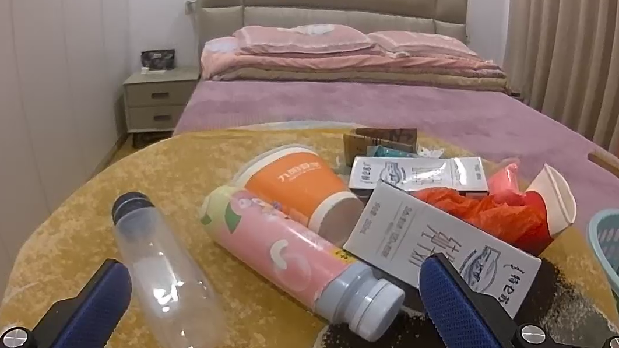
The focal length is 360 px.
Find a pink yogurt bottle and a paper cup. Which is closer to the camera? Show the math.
Pink yogurt bottle: at (304, 264), depth: about 23.5 cm
Paper cup: at (291, 178), depth: about 33.3 cm
Depths: 23.5 < 33.3
Closer: pink yogurt bottle
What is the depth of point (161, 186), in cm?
39.5
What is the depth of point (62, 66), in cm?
140.3
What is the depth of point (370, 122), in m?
1.162
